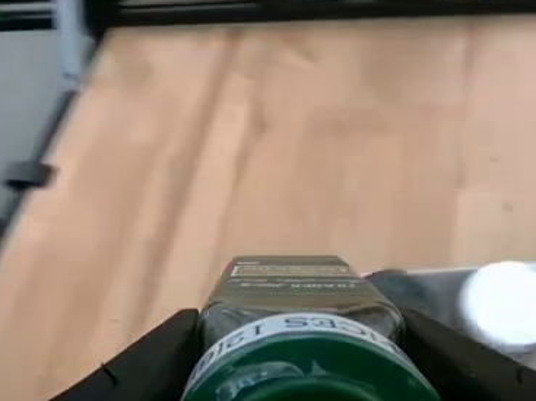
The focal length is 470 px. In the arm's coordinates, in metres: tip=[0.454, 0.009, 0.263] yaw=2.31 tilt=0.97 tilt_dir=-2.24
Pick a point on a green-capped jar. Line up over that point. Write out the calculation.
Green-capped jar: pixel (310, 397)
Where the gripper would land: (291, 327)
Error right in the image ≈ 0.006 m
Error up in the image ≈ -0.026 m
Image right, in the arm's axes = (cos(yaw), sin(yaw)) = (cos(2.31), sin(2.31)) = (-0.674, 0.739)
Image up, in the arm's axes = (-sin(yaw), cos(yaw)) = (-0.739, -0.674)
Move = error right * image right + error up * image up = 0.006 * (-0.674, 0.739) + (-0.026) * (-0.739, -0.674) = (0.015, 0.022) m
Goal = tip + move = (0.454, 0.009) + (0.015, 0.022) = (0.469, 0.031) m
Distance to move = sqrt(0.015^2 + 0.022^2) = 0.027 m
Already lined up (within 0.02 m)? 0.027 >= 0.02, so no
